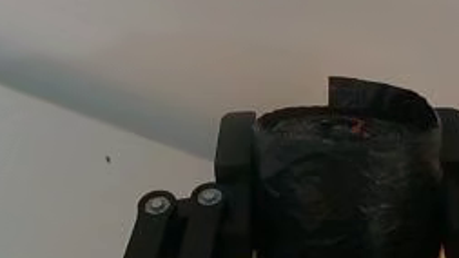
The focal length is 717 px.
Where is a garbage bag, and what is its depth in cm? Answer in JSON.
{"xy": [345, 198], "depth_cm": 15.2}
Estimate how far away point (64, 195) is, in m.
0.250
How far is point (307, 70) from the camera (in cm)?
22.8
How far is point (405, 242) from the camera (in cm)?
15.2
